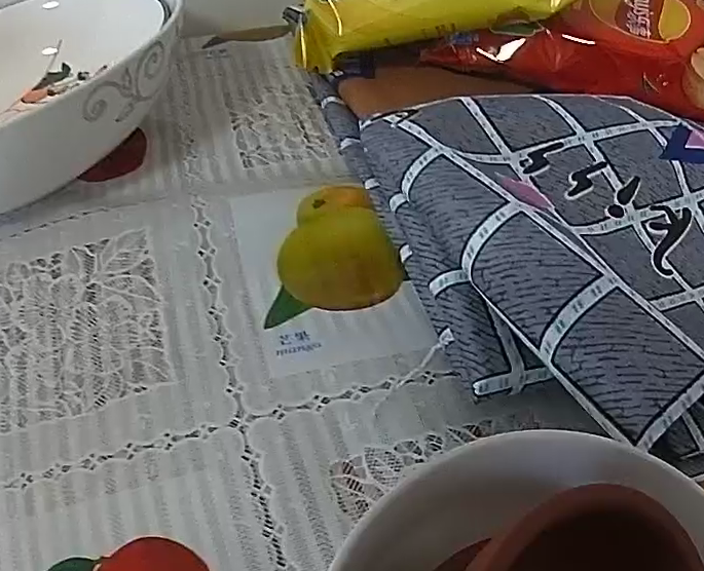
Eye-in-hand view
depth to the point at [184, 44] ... 15 in
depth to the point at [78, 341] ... 9 in
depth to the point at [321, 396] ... 9 in
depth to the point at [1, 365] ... 9 in
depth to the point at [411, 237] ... 9 in
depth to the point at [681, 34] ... 13 in
